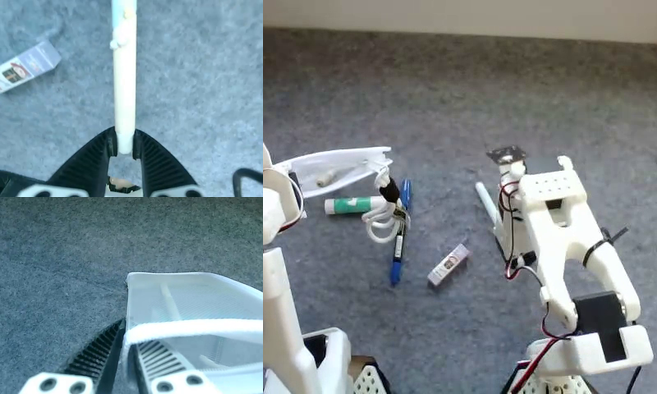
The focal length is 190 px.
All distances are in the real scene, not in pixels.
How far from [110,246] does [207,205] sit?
184 mm

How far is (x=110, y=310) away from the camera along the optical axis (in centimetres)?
28.4

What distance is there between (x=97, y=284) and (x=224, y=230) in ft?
0.750

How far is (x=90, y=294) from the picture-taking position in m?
0.294

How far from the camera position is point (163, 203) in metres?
0.332

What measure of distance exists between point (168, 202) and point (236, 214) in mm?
117

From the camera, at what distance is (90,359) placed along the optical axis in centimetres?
9.3

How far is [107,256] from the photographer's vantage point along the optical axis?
31.0 cm

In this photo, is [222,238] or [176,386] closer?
[176,386]

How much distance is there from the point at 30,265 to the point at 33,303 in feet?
0.224

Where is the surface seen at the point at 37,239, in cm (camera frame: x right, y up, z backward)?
(-16.4, 9.8, -32.8)

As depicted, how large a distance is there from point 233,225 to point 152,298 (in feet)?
0.612

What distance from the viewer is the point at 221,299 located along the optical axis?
0.276m

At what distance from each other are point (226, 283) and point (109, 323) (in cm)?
18.5

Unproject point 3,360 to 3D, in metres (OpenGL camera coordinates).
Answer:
(-0.190, -0.097, -0.275)

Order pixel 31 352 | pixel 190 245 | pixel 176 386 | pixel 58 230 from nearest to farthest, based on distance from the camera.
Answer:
pixel 176 386 < pixel 31 352 < pixel 190 245 < pixel 58 230

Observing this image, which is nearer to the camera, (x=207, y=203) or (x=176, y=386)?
(x=176, y=386)

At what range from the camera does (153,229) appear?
1.045 ft

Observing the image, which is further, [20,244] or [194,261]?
[20,244]

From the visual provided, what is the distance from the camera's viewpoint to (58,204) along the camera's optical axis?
1.138 ft

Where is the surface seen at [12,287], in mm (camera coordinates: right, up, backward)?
(-195, 12, -307)

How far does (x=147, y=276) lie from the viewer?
0.292 meters

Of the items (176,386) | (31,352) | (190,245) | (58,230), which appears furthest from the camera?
(58,230)
